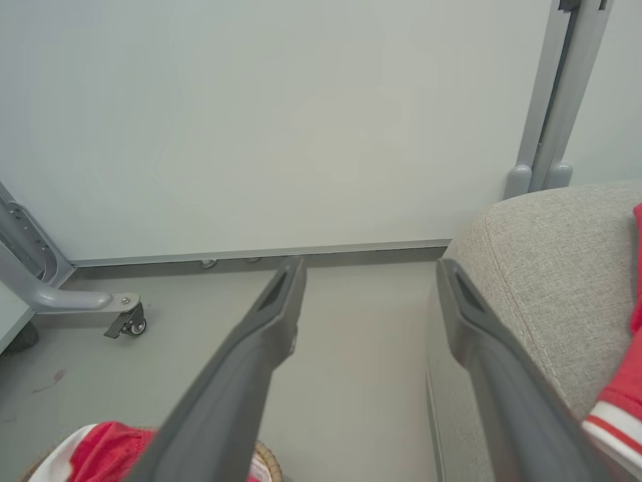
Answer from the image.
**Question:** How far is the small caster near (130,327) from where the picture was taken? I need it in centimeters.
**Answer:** 66.4 cm

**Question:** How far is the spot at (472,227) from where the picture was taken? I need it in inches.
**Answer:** 12.5 in

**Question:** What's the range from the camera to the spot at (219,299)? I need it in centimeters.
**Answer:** 73.0 cm

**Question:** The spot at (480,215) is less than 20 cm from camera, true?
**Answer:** No

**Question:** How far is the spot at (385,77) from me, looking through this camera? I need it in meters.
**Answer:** 0.477 m

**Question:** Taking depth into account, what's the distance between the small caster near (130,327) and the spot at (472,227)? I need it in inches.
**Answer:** 25.4 in

